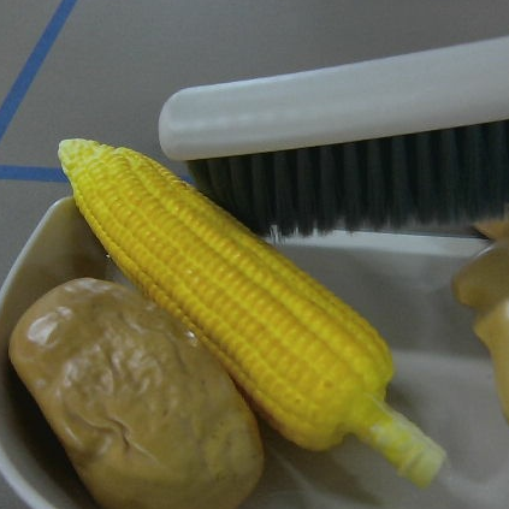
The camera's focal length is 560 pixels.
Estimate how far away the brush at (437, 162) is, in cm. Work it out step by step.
Real size ≈ 5.9 cm
Endpoints: (416, 51), (449, 222)
Size in the image = √((449 - 416)² + (222 - 51)²) = 174 px
Distance from the camera = focal length × real size / size in the image = 560 × 5.9 / 174 = 19.0 cm
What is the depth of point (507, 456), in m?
0.209
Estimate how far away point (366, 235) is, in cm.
26.5
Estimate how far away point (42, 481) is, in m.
0.166
